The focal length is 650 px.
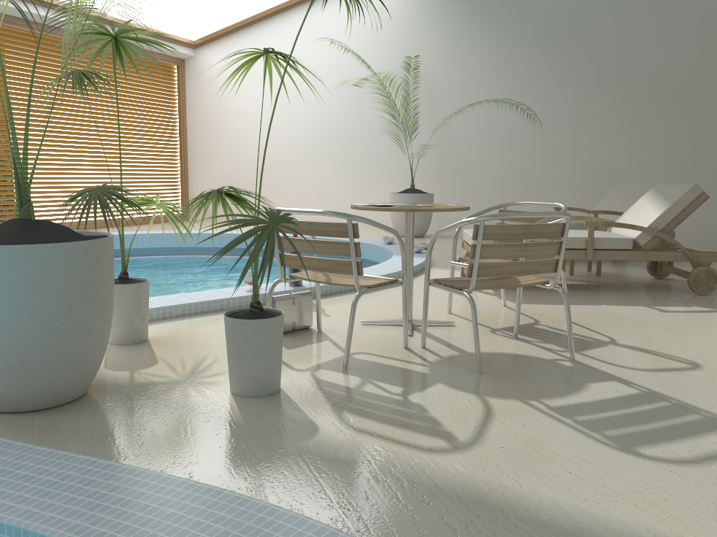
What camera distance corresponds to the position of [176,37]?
37.2 ft

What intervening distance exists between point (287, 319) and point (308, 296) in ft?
0.64

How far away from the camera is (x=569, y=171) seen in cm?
951

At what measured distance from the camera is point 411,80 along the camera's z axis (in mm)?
10323

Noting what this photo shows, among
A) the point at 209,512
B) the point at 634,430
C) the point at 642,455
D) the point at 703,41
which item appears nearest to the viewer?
the point at 209,512

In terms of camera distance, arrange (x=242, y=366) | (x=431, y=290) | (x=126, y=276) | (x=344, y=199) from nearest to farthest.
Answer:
(x=242, y=366) → (x=126, y=276) → (x=431, y=290) → (x=344, y=199)

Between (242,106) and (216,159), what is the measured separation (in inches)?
43.3

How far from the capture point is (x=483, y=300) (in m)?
4.72

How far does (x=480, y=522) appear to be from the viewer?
1.68 metres

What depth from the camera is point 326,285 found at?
4847 millimetres

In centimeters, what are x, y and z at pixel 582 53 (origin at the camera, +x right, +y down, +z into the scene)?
(319, -306, 924)

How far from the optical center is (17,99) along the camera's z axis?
9.27m

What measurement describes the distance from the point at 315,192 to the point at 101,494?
982 cm

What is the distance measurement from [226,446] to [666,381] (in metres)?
1.94

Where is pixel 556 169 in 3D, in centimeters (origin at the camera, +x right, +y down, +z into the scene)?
(292, -146, 958)

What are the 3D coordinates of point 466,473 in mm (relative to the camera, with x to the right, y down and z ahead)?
(328, 622, 1955)

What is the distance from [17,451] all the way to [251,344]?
0.91 meters

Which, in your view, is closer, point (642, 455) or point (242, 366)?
point (642, 455)

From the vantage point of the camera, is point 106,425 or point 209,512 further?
point 106,425

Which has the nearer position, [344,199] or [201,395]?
[201,395]

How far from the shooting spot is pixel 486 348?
11.1 ft

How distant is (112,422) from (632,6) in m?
9.06

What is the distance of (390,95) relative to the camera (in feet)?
31.8
